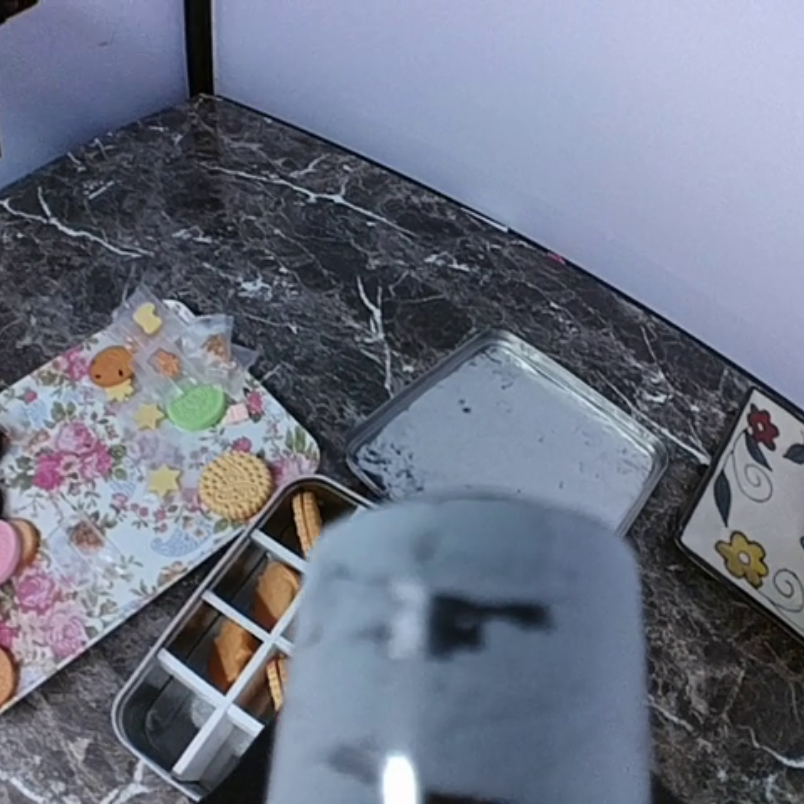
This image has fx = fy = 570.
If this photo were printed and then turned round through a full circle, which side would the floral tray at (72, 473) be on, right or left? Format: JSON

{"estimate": "left"}

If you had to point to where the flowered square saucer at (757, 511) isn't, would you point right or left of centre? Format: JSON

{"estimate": "left"}

